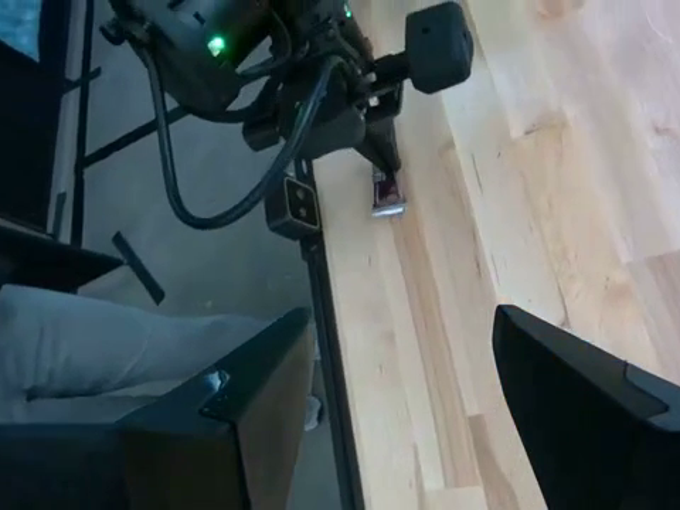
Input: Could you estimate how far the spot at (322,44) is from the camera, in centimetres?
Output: 29.7 centimetres.
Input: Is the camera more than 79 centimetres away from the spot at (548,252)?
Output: No.
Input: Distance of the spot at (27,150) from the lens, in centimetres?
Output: 226.6 centimetres.
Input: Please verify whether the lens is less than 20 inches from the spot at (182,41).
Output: Yes.
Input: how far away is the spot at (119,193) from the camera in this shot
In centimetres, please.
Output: 209.0 centimetres.
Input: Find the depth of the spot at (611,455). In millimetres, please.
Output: 63 millimetres.
